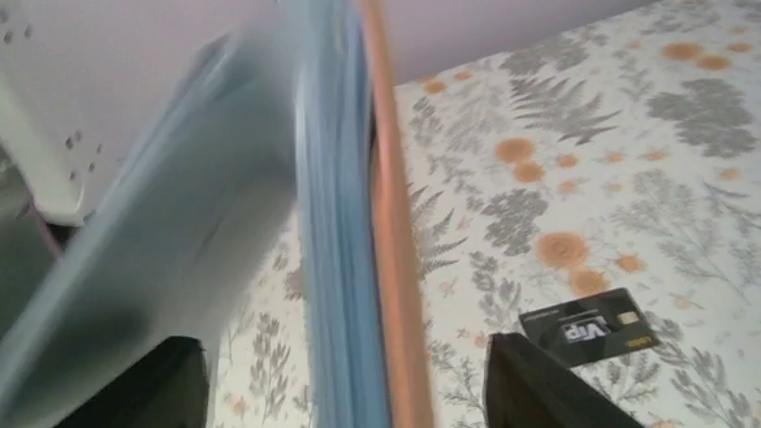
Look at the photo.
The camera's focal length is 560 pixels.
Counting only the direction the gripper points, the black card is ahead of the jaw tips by 25.5 cm.
